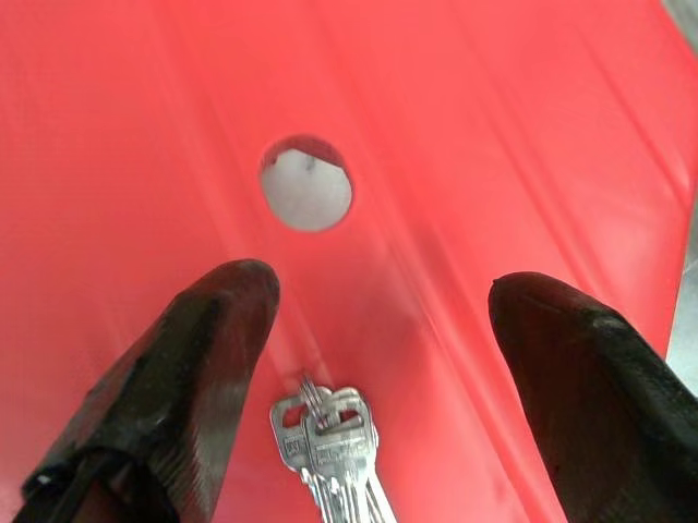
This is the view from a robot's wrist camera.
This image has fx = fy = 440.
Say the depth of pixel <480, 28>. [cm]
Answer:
approx. 15.7 cm
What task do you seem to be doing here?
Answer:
I seem to be picking up or putting down a bunch of keys on a red surface.
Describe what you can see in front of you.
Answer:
A smooth red surface with a round hole in it fills most of the view, and a bunch of silver keys lies on it near the bottom. My two dark gripper fingers reach in from the lower left and lower right, with the keys between them. A bit of grey background shows along the right edge.
